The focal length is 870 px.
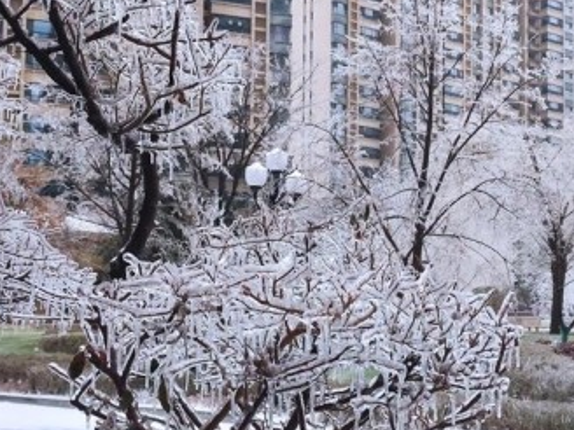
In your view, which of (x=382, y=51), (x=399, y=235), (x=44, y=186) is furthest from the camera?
(x=44, y=186)

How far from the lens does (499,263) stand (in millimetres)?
27365

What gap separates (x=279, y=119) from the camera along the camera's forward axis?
1049 inches

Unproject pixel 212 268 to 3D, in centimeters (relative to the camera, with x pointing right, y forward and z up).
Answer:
(-16, 196, -12)

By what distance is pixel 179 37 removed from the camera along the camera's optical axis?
2867 mm

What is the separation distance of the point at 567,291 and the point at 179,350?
37.5 metres

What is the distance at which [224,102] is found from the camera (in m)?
3.13

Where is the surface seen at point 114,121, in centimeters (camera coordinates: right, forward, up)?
(-58, 302, 32)

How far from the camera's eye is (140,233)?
8.96 feet

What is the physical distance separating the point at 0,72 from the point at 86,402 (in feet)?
5.97

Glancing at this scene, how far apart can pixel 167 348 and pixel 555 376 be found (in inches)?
502

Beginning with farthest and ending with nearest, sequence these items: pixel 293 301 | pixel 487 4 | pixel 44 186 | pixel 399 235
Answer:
pixel 487 4 → pixel 44 186 → pixel 399 235 → pixel 293 301

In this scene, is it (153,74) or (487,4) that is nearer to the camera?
(153,74)

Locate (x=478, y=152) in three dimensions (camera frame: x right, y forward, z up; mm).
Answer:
(4261, 19097, 1387)

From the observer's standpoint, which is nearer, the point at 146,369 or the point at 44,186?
the point at 146,369

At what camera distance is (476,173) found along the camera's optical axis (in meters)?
22.9

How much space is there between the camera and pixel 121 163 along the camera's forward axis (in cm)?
605

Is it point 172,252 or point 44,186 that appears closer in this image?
point 172,252

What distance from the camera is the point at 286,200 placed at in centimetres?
1045

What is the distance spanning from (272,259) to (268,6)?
174 feet

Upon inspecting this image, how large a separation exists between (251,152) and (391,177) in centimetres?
1193

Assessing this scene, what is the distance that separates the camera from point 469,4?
67915 millimetres

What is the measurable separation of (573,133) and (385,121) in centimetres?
2968
